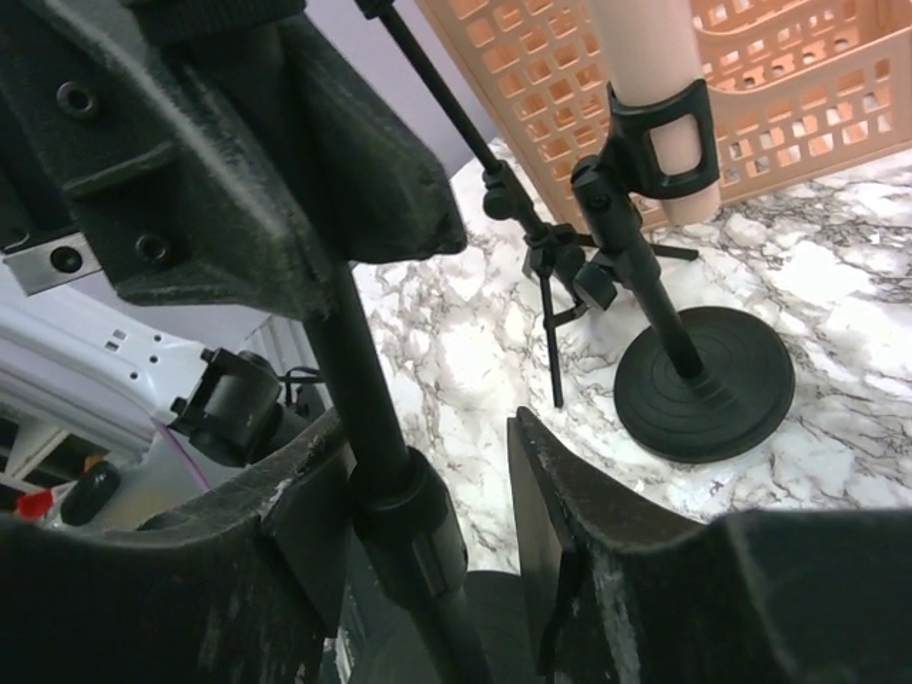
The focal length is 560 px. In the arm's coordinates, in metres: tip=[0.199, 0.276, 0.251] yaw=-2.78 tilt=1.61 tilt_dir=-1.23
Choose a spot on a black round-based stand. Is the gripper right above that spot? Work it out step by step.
Black round-based stand: pixel (710, 416)
Going straight down, the gripper lands at: (683, 634)
Error right in the image ≈ 0.053 m
Error up in the image ≈ 0.111 m
Image right, in the arm's axes = (cos(yaw), sin(yaw)) = (cos(-2.78), sin(-2.78)) = (-0.935, -0.354)
Image up, in the arm's axes = (-sin(yaw), cos(yaw)) = (0.354, -0.935)
Move = error right × image right + error up × image up = 0.053 × (-0.935, -0.354) + 0.111 × (0.354, -0.935) = (-0.010, -0.123) m
Target = tip + move = (0.199, 0.276) + (-0.010, -0.123) = (0.189, 0.153) m
Distance to move = √((-0.010)² + (-0.123)²) = 0.123 m
Lined up (within 0.02 m)? 0.123 ≥ 0.02, so no
